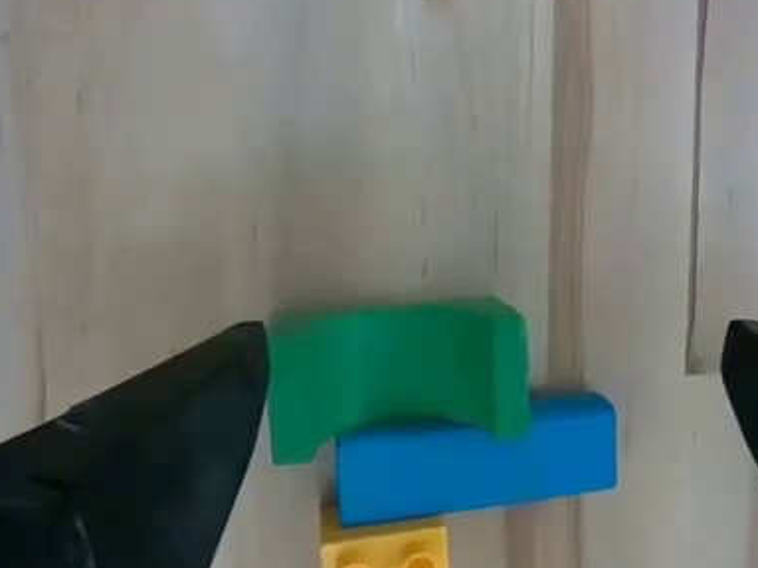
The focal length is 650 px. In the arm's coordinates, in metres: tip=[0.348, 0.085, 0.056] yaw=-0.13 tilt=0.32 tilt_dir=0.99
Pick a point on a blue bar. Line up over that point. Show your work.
Blue bar: at (477, 448)
Going straight down, the gripper lands at: (462, 302)
Offset right in the picture ~ 0.005 m
Offset up in the picture ~ -0.038 m
Picture right, in the arm's axes = (cos(yaw), sin(yaw)) = (cos(-0.13), sin(-0.13)) = (0.992, -0.130)
Picture up, in the arm's axes = (-sin(yaw), cos(yaw)) = (0.130, 0.992)
Move = offset right * picture right + offset up * picture up = 0.005 * (0.992, -0.130) + (-0.038) * (0.130, 0.992) = (0.000, -0.038) m
New position = tip + move = (0.348, 0.085) + (0.000, -0.038) = (0.348, 0.047) m
Length of the move = sqrt(0.000**2 + (-0.038)**2) = 0.038 m
Already lined up (within 0.02 m)? 0.038 >= 0.02, so no
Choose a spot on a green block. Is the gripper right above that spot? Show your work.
Green block: at (396, 378)
Going straight down, the gripper lands at: (462, 302)
Offset right in the picture ~ -0.017 m
Offset up in the picture ~ -0.020 m
Picture right, in the arm's axes = (cos(yaw), sin(yaw)) = (cos(-0.13), sin(-0.13)) = (0.992, -0.130)
Picture up, in the arm's axes = (-sin(yaw), cos(yaw)) = (0.130, 0.992)
Move = offset right * picture right + offset up * picture up = -0.017 * (0.992, -0.130) + (-0.020) * (0.130, 0.992) = (-0.019, -0.018) m
New position = tip + move = (0.348, 0.085) + (-0.019, -0.018) = (0.329, 0.067) m
Length of the move = sqrt((-0.019)**2 + (-0.018)**2) = 0.026 m
Lined up (within 0.02 m)? 0.026 >= 0.02, so no
